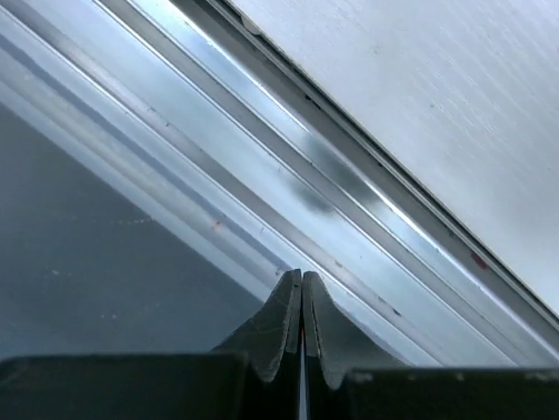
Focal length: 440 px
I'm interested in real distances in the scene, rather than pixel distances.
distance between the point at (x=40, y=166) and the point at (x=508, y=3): 19.7 cm
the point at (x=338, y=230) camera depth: 17.1 cm
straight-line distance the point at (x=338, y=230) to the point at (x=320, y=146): 3.7 cm
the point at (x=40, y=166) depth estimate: 20.7 cm
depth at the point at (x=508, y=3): 11.0 cm
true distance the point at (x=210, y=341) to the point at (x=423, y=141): 17.3 cm
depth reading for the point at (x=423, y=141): 13.9 cm
